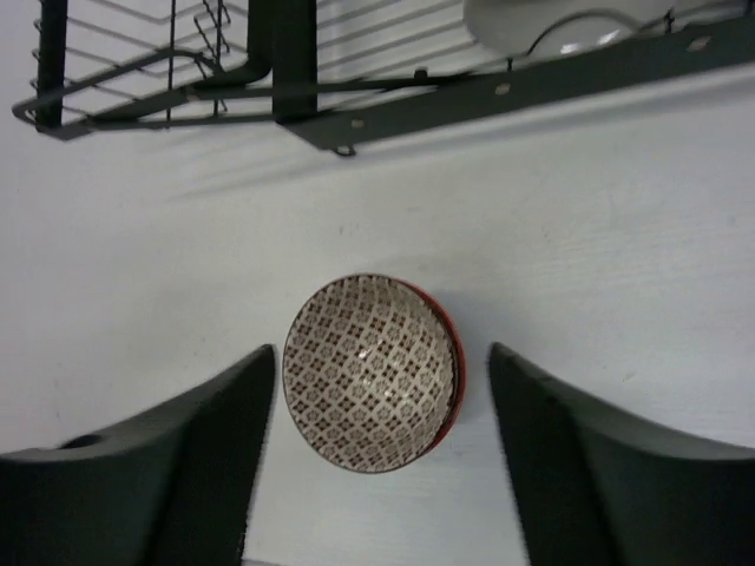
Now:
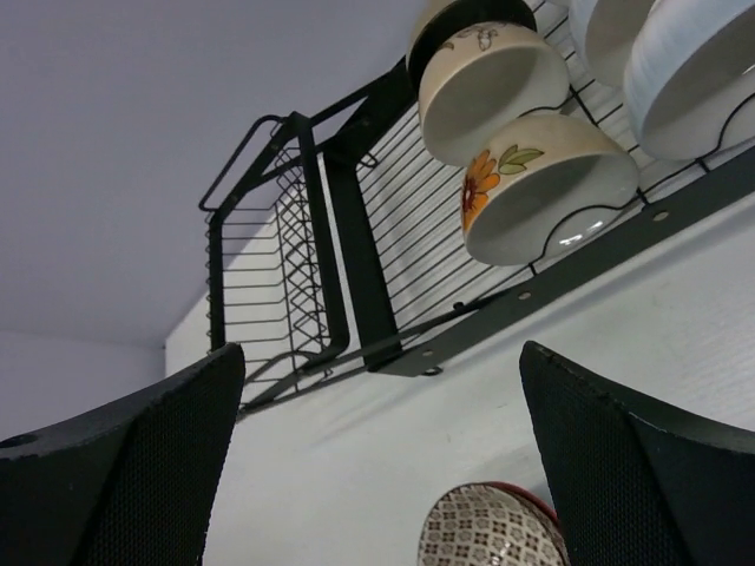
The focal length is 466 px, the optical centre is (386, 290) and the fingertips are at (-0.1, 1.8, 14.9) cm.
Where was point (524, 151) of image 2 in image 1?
out of view
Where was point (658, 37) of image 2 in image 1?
out of view
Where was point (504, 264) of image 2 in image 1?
[489, 46]
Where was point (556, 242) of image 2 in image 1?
[549, 43]
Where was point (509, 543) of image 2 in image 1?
[382, 340]
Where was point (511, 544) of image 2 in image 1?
[384, 341]
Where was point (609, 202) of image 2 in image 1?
[630, 14]
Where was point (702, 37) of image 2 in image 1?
out of view
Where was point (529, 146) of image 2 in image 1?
out of view
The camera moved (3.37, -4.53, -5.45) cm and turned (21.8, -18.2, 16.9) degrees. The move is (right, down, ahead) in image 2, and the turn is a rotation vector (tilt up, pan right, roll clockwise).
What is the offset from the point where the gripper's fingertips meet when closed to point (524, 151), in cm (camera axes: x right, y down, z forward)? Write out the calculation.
Same point in image 1: out of view, so can't triangulate
Depth ~ 26.4 cm
Right of the camera = (x - centre x) * depth / focal length = (524 - 386) * 26.4 / 466 = 7.8 cm
Down from the camera = (y - centre y) * depth / focal length = (151 - 290) * 26.4 / 466 = -7.9 cm
From the fingertips = (right, down, depth) - fingertips = (7.8, -7.9, 26.4) - (-0.1, 1.8, 14.9) = (7.9, -9.7, 11.5) cm
Between the fingers? no
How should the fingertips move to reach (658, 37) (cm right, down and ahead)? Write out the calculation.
Same point in image 1: out of view, so can't triangulate
Depth ~ 22.7 cm
Right of the camera ~ 13.5 cm
Down from the camera ~ -12.6 cm
From the fingertips = (right, down, depth) - fingertips = (13.5, -12.6, 22.7) - (-0.1, 1.8, 14.9) = (13.6, -14.4, 7.8) cm
Between the fingers? no
